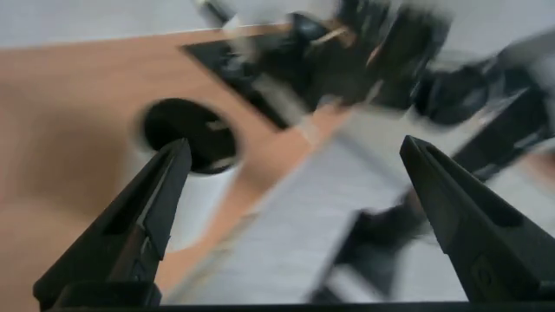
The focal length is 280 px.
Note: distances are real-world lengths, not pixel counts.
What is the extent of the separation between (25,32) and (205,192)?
576 millimetres

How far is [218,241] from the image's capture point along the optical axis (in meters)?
0.51

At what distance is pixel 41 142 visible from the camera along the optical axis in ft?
1.50

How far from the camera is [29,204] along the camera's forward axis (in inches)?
15.47

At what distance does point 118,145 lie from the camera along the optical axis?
52.8cm

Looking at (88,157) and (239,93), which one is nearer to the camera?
(88,157)

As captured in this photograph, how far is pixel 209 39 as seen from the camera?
38.59 inches

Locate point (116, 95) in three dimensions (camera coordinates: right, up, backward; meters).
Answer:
(-0.348, 0.140, -0.602)

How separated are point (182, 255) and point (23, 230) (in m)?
0.21

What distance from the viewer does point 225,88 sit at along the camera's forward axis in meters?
0.83

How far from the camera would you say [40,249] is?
367 mm

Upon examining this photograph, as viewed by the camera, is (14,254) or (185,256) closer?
(14,254)

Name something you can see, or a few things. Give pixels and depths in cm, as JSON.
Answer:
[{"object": "holder", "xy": [189, 204], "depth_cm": 37.9}]

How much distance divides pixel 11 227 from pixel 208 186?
0.27 m

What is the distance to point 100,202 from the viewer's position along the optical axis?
44.3 centimetres

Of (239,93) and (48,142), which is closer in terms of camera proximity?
(48,142)

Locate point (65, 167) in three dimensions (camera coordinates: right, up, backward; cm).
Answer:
(-34.5, -1.2, -45.1)

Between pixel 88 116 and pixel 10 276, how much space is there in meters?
0.30
